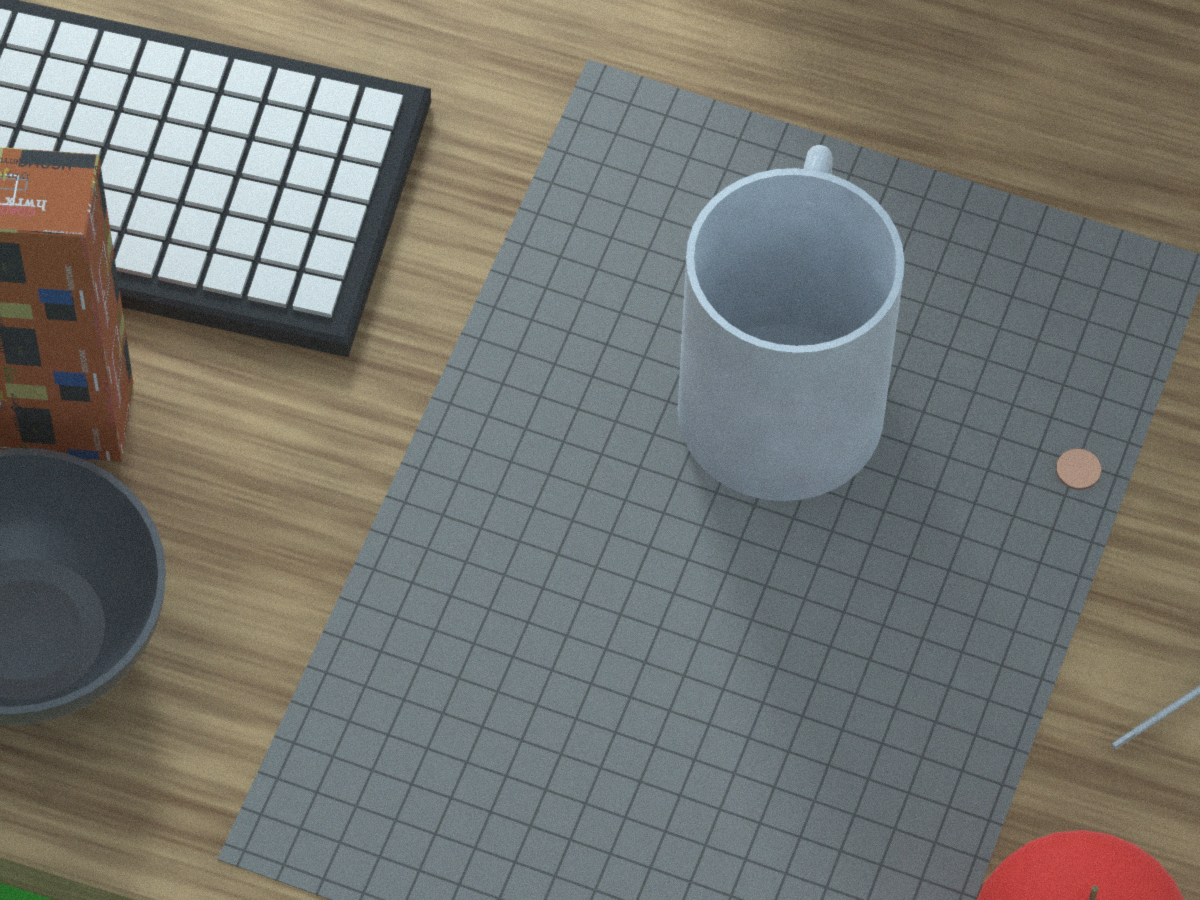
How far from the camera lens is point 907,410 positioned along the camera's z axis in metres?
1.805

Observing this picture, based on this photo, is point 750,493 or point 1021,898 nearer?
point 1021,898

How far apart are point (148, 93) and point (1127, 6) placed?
1.376 ft

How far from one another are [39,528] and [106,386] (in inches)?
2.61

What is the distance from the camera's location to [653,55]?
1.892 metres

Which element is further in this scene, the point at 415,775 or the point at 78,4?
the point at 78,4

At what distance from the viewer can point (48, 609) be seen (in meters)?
1.751

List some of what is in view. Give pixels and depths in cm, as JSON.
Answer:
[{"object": "mug", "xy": [794, 292], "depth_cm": 179.8}]

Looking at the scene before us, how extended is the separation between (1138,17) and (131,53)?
42.9 cm

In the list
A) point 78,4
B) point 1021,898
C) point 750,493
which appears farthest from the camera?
point 78,4

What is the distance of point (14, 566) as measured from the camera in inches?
69.27

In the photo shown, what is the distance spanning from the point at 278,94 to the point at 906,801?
405 millimetres

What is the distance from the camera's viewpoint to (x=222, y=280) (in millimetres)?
1813

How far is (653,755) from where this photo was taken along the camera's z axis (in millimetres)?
1726

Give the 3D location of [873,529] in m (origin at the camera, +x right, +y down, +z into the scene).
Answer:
(0.109, 0.032, 1.778)

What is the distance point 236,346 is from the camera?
5.962ft

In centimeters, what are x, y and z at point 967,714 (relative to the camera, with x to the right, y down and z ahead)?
(14.3, 10.3, 173.7)

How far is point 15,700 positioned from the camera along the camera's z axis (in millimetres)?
1729
